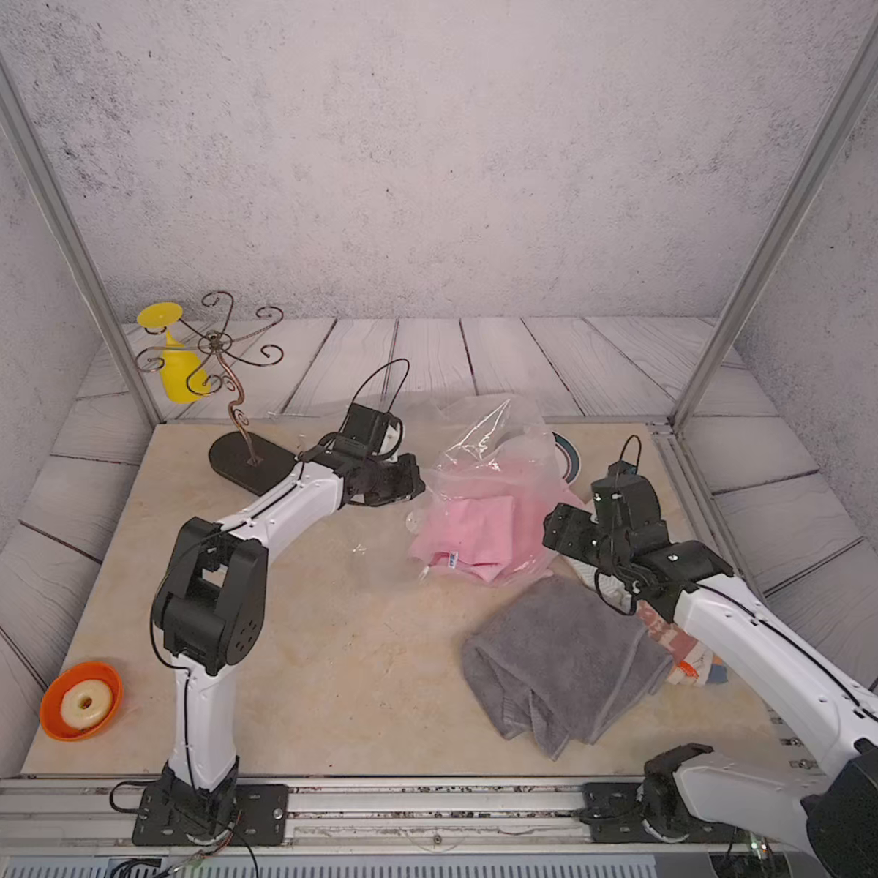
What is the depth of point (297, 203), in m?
0.917
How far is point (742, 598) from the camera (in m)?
0.527
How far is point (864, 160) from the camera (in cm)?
78.6
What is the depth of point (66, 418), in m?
0.940
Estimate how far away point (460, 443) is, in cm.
98.2
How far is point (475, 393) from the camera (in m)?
1.220
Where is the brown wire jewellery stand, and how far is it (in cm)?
(216, 342), 92.0 cm
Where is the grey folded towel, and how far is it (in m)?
(559, 665), 0.834 m
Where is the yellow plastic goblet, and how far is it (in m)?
(181, 369), 0.981 m
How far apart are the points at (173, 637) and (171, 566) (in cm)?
7.2
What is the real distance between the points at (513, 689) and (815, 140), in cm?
94.1
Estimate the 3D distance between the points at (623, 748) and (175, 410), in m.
1.087
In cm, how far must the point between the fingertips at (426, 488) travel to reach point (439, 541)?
12.3
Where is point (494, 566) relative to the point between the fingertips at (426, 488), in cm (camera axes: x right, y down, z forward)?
10.8, 12.6, -4.3
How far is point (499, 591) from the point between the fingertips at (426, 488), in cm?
22.2
